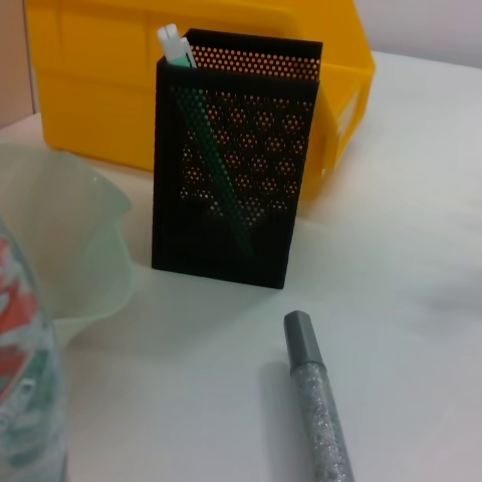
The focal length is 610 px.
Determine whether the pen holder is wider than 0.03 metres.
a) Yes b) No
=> a
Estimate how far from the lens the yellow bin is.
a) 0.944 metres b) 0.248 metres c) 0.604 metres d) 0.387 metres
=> d
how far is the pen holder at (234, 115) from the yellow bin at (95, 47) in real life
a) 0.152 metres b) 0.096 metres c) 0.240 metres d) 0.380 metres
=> a
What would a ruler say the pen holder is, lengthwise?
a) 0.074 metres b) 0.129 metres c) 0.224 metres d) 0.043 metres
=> b
